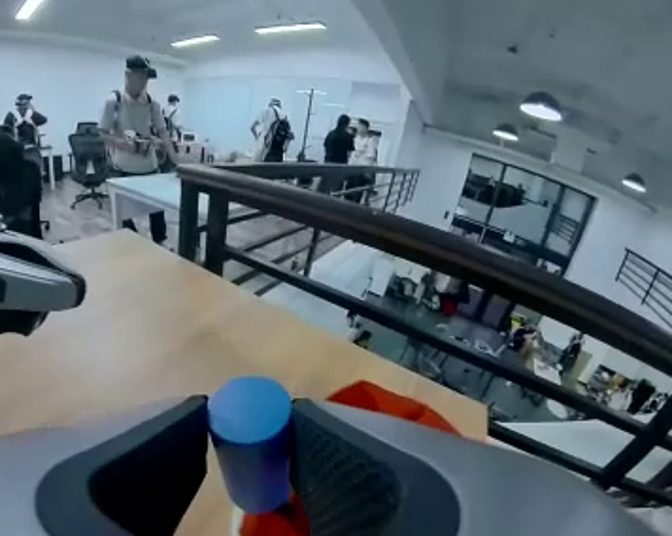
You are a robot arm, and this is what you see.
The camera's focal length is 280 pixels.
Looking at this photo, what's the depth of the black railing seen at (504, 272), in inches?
Roughly 22.1 in.

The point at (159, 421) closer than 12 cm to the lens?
yep

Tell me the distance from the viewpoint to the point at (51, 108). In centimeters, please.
About 298.7 cm.

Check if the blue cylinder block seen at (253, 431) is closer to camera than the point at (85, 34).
yep

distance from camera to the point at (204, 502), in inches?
Somewhere near 10.2 in.

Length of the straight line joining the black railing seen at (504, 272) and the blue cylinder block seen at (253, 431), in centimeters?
Estimated: 60.0 cm.

